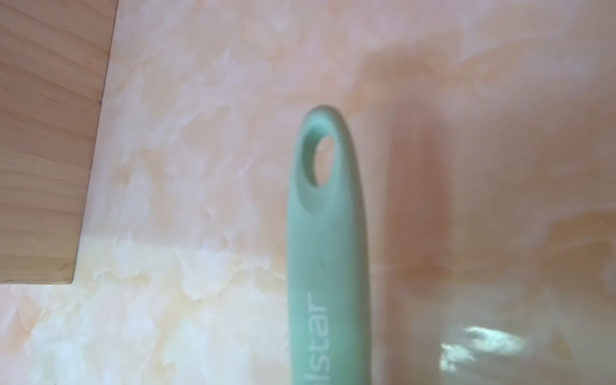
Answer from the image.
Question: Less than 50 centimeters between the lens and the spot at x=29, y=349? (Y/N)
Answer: Y

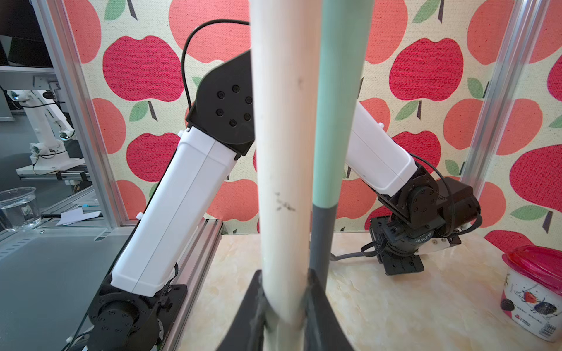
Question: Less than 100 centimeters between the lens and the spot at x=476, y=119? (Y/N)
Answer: Y

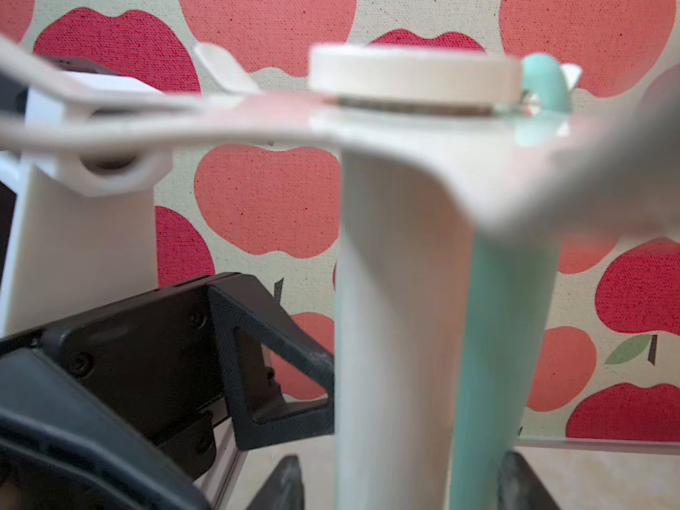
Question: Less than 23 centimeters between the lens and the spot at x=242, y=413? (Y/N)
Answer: Y

